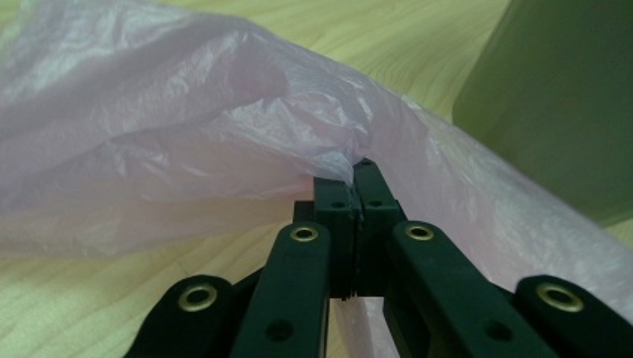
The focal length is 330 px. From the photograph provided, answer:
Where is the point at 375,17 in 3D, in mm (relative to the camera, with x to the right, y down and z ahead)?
(65, -180, 357)

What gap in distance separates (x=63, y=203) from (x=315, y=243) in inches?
6.04

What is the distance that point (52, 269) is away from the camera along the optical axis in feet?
0.519

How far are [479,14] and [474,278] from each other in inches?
17.81

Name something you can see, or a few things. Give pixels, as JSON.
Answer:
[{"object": "pink bag", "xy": [187, 149]}]

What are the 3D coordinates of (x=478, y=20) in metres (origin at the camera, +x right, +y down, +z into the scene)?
(0.200, -0.198, 0.398)

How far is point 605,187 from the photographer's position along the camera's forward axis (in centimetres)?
17.5

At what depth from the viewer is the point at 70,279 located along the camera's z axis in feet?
0.515

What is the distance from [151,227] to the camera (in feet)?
0.555

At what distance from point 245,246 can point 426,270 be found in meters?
0.136

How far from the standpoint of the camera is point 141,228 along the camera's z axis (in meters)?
0.168

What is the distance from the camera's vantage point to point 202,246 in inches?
7.00

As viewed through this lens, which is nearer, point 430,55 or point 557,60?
point 557,60

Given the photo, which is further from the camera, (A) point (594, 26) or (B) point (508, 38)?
(B) point (508, 38)

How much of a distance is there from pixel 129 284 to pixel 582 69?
0.252m

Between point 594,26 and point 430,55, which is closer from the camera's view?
point 594,26

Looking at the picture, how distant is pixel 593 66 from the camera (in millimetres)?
157

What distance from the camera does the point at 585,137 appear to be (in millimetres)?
171
